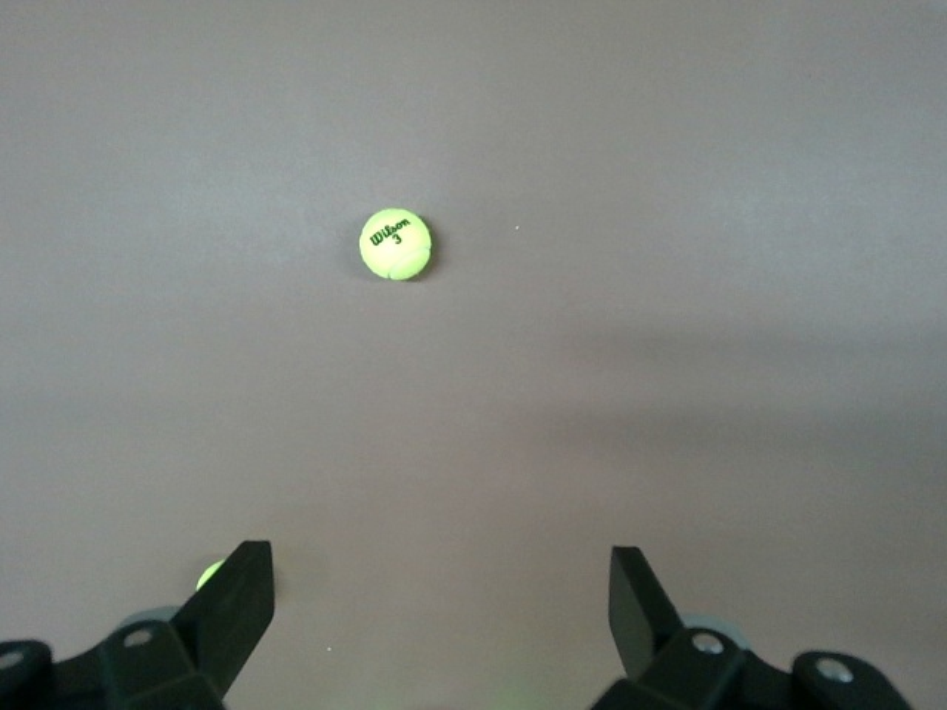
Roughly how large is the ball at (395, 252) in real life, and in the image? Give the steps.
Real size ≈ 6.7 cm
Edges: (395, 209), (395, 280)
Size in pixels = 280 − 209 = 71 px
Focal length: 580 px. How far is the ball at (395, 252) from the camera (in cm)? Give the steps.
Depth = focal length × real size ÷ size in pixels = 580 × 6.7 ÷ 71 = 54.7 cm
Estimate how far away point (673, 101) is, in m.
0.569
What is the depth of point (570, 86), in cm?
56.7
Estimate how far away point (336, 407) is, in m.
0.629
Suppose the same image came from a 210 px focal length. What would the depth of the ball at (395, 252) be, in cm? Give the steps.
Depth = focal length × real size ÷ size in pixels = 210 × 6.7 ÷ 71 = 19.8 cm
